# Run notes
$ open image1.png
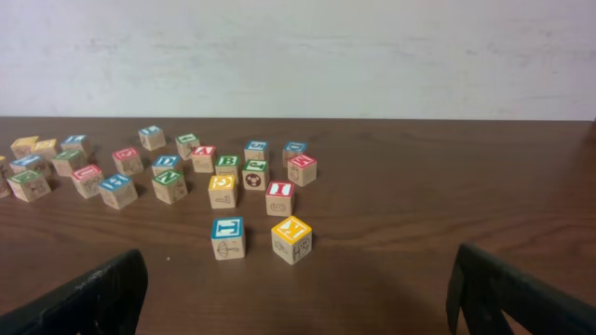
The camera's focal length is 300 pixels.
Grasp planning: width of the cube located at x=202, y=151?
Approximately 3.4 centimeters.
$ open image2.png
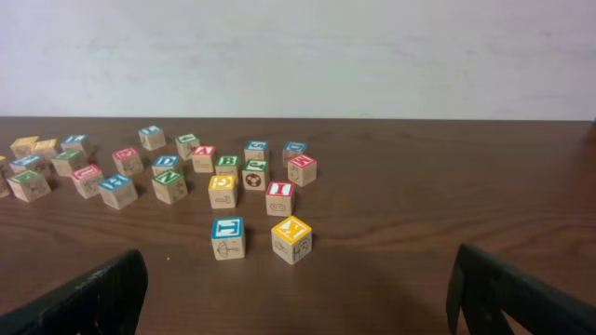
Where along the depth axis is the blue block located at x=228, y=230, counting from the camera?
Around 30.4 centimeters.
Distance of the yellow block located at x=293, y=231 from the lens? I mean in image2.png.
Maybe 30.1 centimeters.
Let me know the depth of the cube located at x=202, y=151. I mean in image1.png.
That's 44.2 centimeters.
